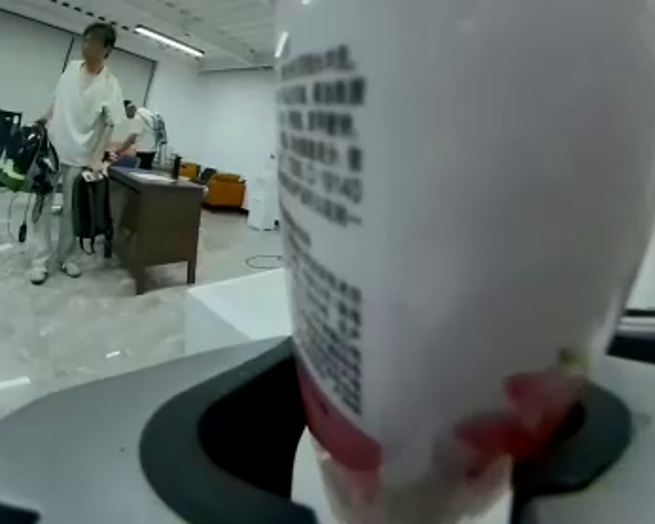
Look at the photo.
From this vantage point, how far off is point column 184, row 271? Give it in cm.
250.4 cm
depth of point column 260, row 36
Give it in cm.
366.8 cm
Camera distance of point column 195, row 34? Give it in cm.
347.6 cm
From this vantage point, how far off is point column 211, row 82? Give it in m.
5.152 m
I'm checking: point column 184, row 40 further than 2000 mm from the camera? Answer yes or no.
Yes
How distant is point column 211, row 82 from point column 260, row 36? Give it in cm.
201.3 cm
